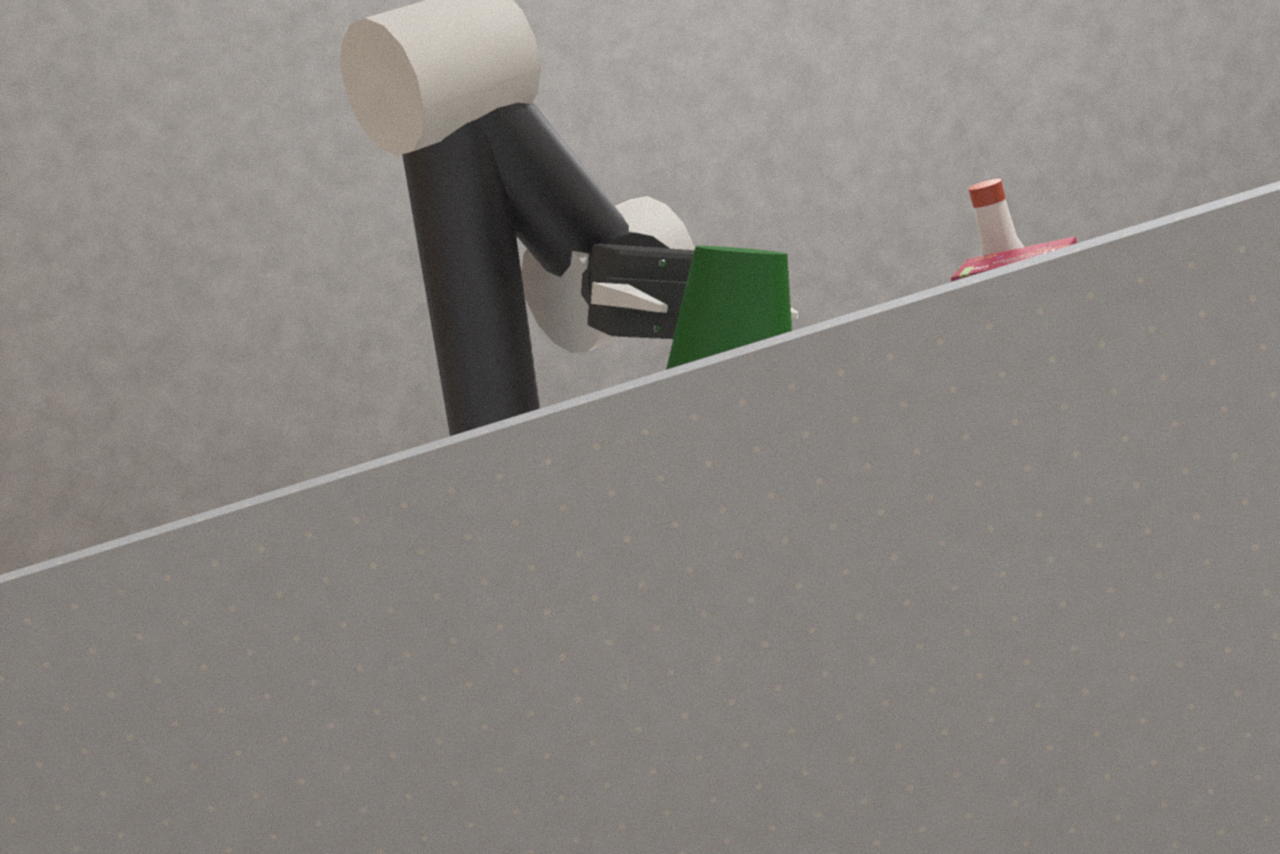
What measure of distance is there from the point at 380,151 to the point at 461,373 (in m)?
3.120

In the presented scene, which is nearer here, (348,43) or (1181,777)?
(1181,777)

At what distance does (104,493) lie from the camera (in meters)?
4.282

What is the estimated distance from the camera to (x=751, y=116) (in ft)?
14.188

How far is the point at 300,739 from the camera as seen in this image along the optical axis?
943mm

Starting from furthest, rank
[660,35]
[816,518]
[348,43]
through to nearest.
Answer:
[660,35] > [348,43] > [816,518]

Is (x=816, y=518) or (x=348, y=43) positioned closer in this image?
(x=816, y=518)

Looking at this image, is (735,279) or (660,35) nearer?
(735,279)

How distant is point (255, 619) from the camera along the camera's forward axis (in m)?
0.925

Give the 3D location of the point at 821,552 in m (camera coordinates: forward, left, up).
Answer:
(0.920, -0.103, -0.071)

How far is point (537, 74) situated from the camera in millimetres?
1133

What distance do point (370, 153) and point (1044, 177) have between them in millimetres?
1842

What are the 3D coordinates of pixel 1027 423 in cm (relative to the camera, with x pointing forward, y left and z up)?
(90.3, -21.7, 0.2)

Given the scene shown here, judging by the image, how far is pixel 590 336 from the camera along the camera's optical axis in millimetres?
1231

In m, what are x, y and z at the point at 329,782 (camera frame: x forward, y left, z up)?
(0.951, 0.183, -0.209)

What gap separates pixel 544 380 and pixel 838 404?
3.514 m

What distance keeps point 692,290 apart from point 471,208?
23.6 cm

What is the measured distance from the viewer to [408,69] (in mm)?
1069

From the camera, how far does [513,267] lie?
3.893 feet

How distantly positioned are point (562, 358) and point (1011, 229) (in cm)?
299.2

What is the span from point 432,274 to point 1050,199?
359.7 cm

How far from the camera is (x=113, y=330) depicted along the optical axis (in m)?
4.199

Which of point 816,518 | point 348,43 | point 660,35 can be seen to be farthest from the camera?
point 660,35
